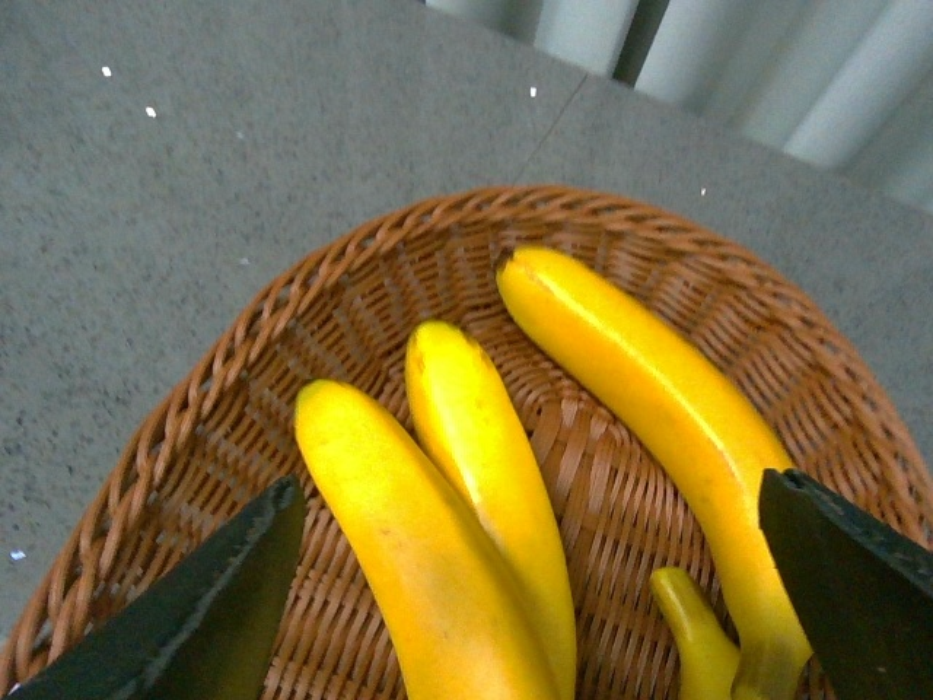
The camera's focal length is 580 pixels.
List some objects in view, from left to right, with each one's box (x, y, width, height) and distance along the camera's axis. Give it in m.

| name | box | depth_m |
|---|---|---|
| brown wicker basket | [0, 187, 933, 513] | 0.229 |
| yellow banana | [296, 379, 261, 321] | 0.157 |
| yellow banana | [405, 321, 171, 379] | 0.205 |
| yellow banana | [497, 246, 315, 454] | 0.219 |
| yellow banana | [650, 567, 89, 133] | 0.193 |

